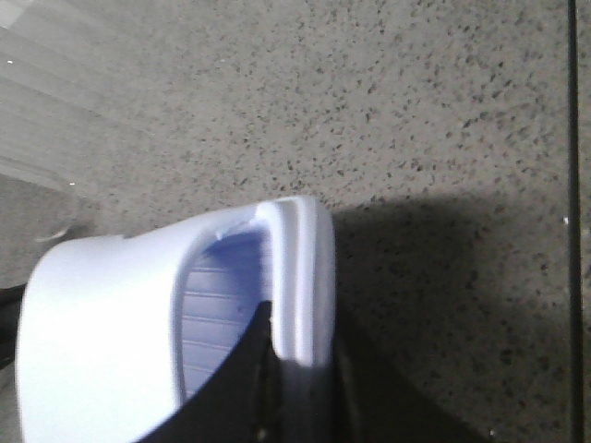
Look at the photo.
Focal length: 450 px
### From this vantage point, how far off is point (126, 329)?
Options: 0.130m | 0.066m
0.130m

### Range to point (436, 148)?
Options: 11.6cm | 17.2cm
17.2cm

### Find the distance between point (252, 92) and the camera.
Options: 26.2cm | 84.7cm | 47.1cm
26.2cm

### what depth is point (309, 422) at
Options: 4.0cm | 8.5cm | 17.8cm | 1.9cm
8.5cm

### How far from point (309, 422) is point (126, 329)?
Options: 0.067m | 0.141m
0.067m

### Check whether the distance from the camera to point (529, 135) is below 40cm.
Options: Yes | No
Yes

